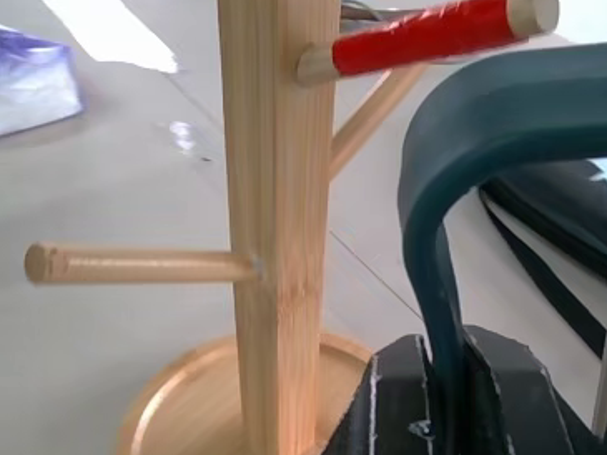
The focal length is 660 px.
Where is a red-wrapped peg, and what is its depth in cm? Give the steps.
Pixel: (424, 32)
Edges: (420, 11), (435, 60)
Size in the image = sqrt((435 - 420)^2 + (60 - 11)^2) = 51 px
True size: about 1.1 cm
Depth = focal length * true size / size in the image = 660 * 1.1 / 51 = 14.2 cm
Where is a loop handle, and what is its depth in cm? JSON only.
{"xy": [518, 133], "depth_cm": 6.4}
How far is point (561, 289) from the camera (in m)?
0.38
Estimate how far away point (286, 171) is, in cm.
17.3
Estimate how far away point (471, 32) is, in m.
0.12
